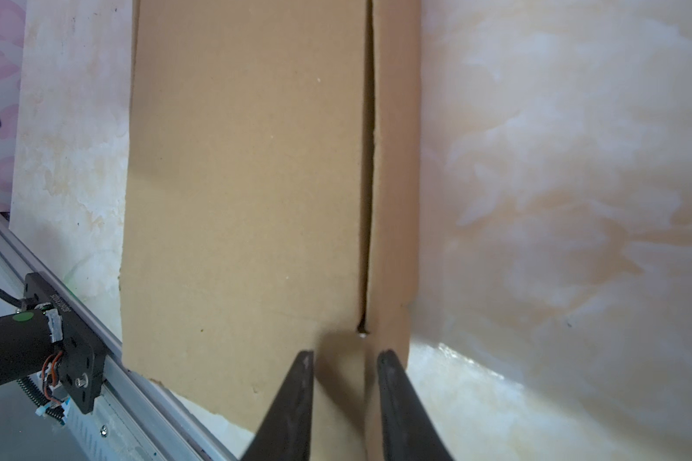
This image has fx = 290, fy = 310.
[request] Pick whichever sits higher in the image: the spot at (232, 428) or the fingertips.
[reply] the fingertips
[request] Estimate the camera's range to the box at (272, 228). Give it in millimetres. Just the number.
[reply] 109
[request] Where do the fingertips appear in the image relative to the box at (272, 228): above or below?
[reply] below
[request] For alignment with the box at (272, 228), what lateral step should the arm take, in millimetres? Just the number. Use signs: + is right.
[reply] -25
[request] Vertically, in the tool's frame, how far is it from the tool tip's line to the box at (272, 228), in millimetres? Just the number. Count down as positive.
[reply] -30
